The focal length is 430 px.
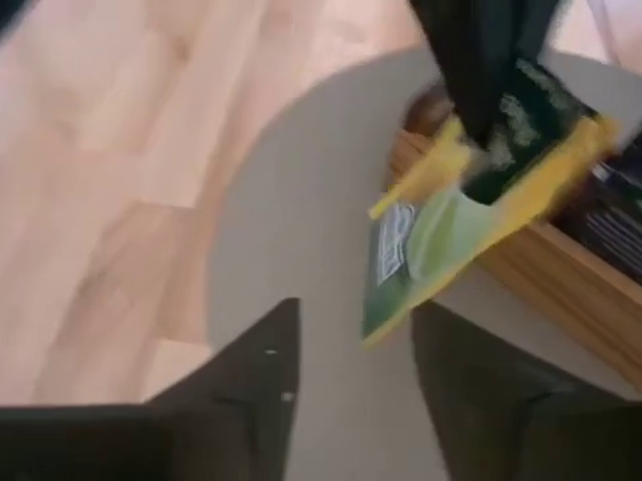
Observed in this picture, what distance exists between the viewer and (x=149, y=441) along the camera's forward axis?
0.035 meters

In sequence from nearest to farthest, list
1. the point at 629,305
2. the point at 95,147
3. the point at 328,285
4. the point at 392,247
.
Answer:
the point at 392,247, the point at 629,305, the point at 328,285, the point at 95,147

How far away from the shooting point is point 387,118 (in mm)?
296

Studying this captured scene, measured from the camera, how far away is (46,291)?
0.227 metres

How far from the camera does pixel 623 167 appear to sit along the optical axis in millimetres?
184

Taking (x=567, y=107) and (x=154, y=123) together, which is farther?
(x=154, y=123)

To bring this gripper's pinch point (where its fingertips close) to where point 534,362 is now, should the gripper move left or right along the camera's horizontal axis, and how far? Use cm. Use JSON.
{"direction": "right", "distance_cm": 2.6}

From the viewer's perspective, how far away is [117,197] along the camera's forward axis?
0.260 m

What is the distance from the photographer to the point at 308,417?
7.73 inches

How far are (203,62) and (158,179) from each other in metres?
0.113

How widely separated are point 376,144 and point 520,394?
237 mm

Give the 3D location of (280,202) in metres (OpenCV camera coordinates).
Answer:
(-0.024, -0.023, 0.259)

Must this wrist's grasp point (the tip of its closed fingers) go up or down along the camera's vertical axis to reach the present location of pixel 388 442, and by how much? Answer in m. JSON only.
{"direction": "down", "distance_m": 0.071}

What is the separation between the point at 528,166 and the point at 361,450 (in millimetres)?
140

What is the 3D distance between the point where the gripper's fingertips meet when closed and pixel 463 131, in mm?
66

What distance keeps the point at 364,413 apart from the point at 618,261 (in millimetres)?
128

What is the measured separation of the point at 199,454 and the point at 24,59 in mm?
391

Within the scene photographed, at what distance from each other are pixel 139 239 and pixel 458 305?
0.178 meters

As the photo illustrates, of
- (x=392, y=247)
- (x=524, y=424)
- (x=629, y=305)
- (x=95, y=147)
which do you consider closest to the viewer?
(x=524, y=424)

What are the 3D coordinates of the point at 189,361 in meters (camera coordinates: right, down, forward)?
(-0.064, 0.059, 0.210)

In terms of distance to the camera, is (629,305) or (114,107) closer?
(629,305)

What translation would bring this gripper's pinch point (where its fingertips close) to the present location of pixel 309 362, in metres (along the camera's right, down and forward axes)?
(-0.016, 0.040, 0.100)

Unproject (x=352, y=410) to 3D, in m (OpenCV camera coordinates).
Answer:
(0.014, 0.078, 0.198)

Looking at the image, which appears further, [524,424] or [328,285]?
[328,285]

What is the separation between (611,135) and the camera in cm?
21.7

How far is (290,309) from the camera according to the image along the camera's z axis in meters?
0.100

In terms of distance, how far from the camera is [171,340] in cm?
21.5
